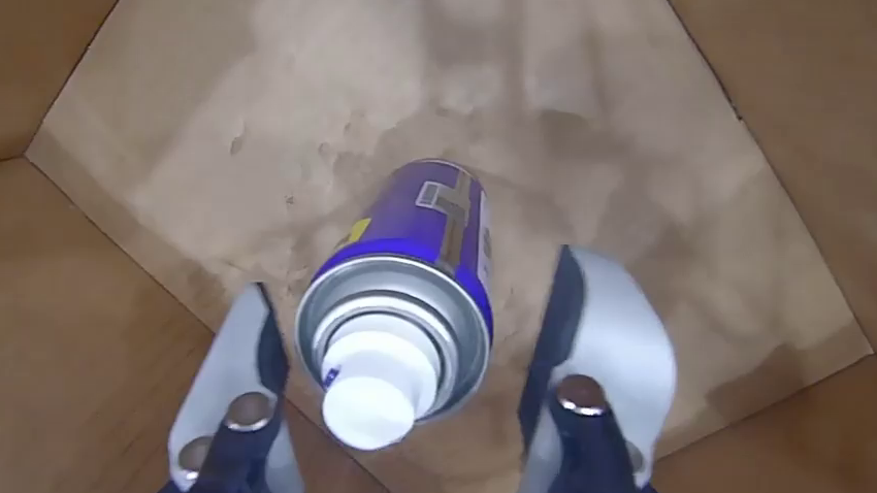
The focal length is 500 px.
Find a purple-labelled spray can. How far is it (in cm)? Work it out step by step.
Pixel: (394, 319)
Edges: (299, 306), (491, 303)
Span in the image = √((491 - 299)² + (306 - 303)²) = 192 px
Actual span ≈ 4.1 cm
Distance from the camera = focal length × actual span / span in the image = 500 × 4.1 / 192 = 10.7 cm
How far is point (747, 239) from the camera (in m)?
0.189
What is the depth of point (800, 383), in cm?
20.7
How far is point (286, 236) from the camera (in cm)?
21.2
